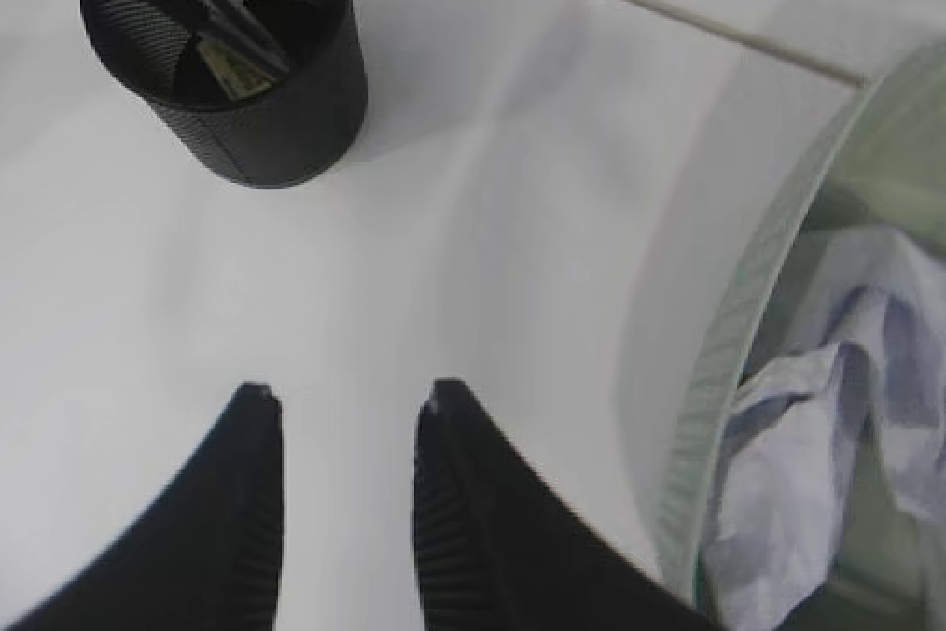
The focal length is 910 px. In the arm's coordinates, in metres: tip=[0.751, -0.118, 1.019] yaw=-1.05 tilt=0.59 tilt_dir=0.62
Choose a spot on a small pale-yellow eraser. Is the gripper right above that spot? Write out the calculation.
Small pale-yellow eraser: pixel (241, 77)
Spot straight below the gripper: (374, 376)
Offset right in the image ≈ -0.050 m
Offset up in the image ≈ 0.118 m
Image right, in the arm's axes = (cos(yaw), sin(yaw)) = (cos(-1.05), sin(-1.05)) = (0.498, -0.867)
Image up, in the arm's axes = (-sin(yaw), cos(yaw)) = (0.867, 0.498)
Move = offset right × image right + offset up × image up = -0.050 × (0.498, -0.867) + 0.118 × (0.867, 0.498) = (0.077, 0.102) m
Target = tip + move = (0.751, -0.118) + (0.077, 0.102) = (0.828, -0.016) m
Length of the move = √(0.077² + 0.102²) = 0.128 m
Lined up (within 0.02 m)? 0.128 ≥ 0.02, so no
